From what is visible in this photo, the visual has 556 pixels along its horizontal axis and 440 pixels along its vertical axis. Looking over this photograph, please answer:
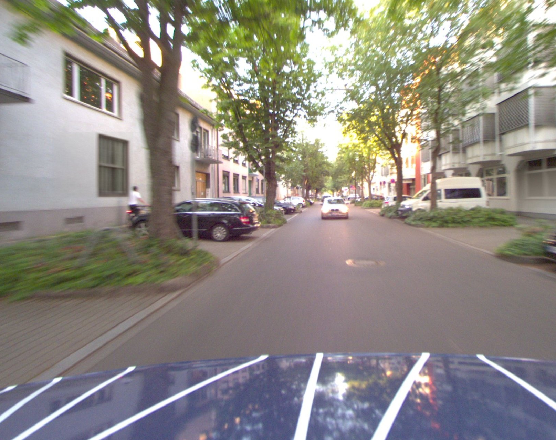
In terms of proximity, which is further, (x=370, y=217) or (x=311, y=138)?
(x=311, y=138)

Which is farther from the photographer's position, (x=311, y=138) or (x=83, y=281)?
(x=311, y=138)

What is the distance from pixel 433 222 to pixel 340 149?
1322 inches

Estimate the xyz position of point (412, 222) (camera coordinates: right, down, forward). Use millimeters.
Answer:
(6686, 118, 14686)

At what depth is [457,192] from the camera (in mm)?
15947

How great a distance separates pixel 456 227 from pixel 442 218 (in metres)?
0.80

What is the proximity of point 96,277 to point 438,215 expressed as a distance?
506 inches

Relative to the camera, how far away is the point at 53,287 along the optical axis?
5.11m

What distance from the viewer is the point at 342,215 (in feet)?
64.7

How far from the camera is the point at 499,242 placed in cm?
940

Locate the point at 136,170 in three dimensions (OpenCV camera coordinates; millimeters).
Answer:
(-6628, -2429, 16091)

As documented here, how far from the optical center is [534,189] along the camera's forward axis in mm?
14840

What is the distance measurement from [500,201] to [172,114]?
20.2 metres

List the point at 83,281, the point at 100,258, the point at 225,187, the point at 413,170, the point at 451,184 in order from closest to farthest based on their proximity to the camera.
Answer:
the point at 83,281 < the point at 100,258 < the point at 451,184 < the point at 225,187 < the point at 413,170

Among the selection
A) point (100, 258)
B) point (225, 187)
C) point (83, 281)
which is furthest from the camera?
point (225, 187)

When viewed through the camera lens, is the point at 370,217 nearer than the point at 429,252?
No

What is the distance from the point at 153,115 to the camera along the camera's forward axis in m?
6.72

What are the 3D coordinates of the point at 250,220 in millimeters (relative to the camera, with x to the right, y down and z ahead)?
(-850, -11, 11266)

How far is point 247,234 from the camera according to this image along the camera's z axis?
35.7 feet

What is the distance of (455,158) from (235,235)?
19446 millimetres

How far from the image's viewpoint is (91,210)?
43.5 ft

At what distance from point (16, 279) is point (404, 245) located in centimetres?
907

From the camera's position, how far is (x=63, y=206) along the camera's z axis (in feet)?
39.4
